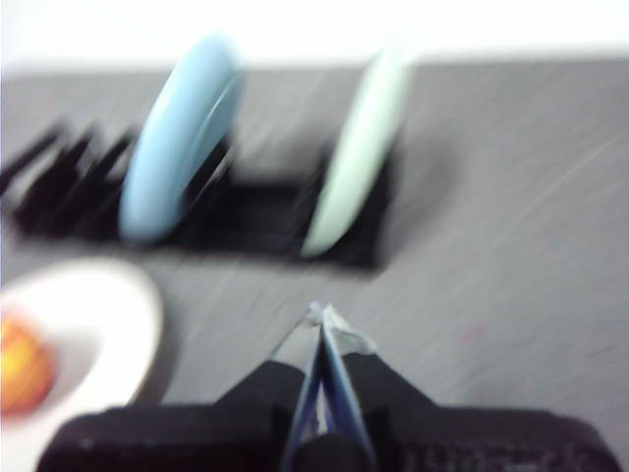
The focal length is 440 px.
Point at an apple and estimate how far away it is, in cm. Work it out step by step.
Location: (23, 367)
Endpoints: (28, 326), (28, 415)
Apparent size = 415 - 326 = 89 px
Physical size ≈ 6.3 cm
Distance = focal length * physical size / apparent size = 440 * 6.3 / 89 = 31.1 cm
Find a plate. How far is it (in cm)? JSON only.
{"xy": [98, 315], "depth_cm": 38.7}
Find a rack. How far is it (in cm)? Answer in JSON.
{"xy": [246, 216], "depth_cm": 47.1}
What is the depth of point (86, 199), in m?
0.441
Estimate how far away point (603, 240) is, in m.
0.393
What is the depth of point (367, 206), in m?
0.349
